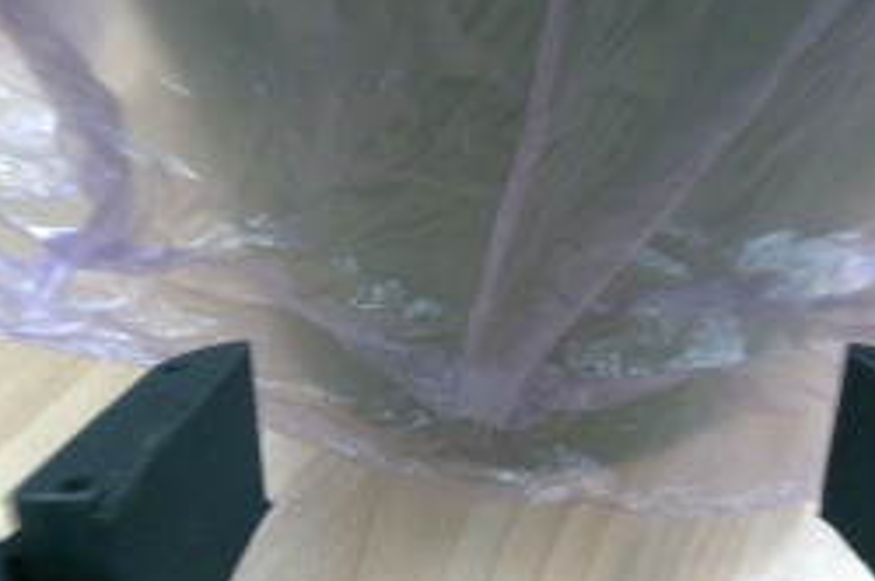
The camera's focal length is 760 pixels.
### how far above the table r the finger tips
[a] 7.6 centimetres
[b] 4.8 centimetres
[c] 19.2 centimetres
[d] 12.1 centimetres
[a]

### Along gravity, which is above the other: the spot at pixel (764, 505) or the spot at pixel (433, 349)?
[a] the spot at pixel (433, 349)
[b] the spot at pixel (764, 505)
[a]

